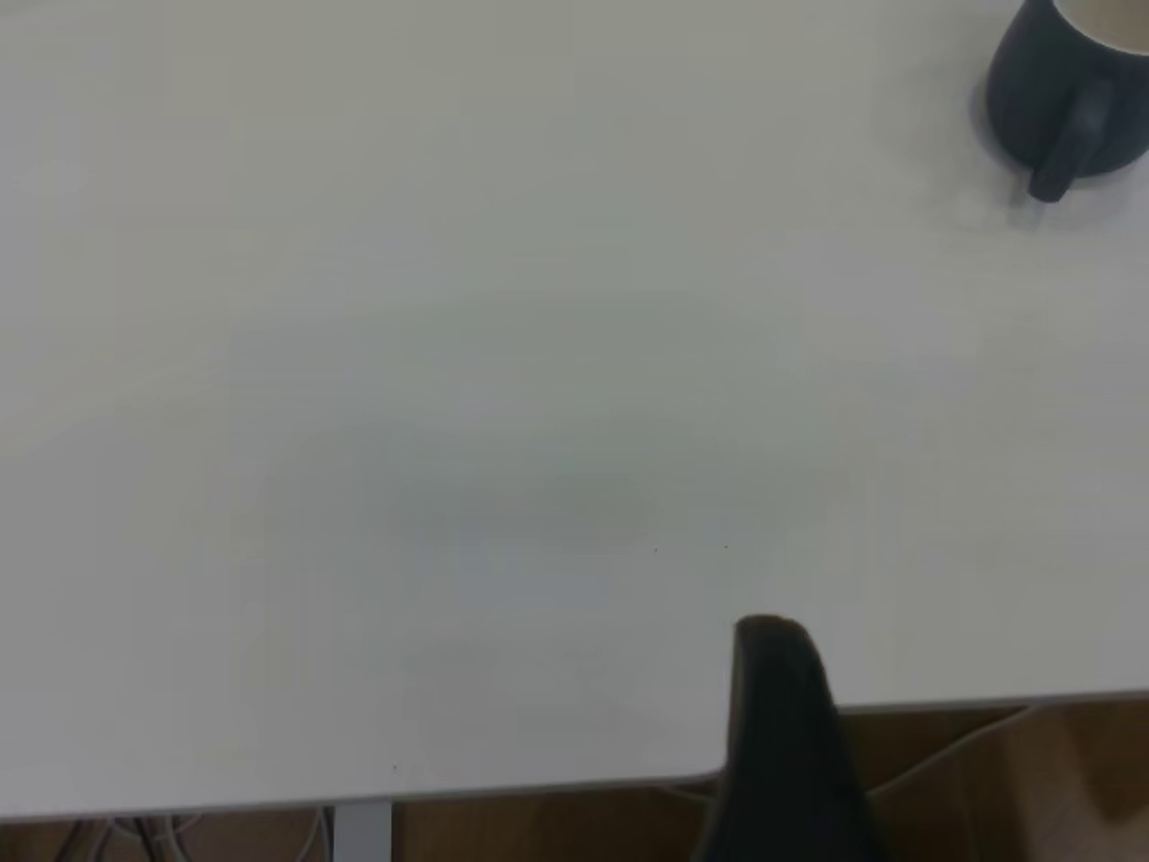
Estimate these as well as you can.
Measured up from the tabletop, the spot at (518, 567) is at 0 millimetres.
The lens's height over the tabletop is 466 millimetres.
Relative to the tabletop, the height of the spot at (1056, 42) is 91 millimetres.
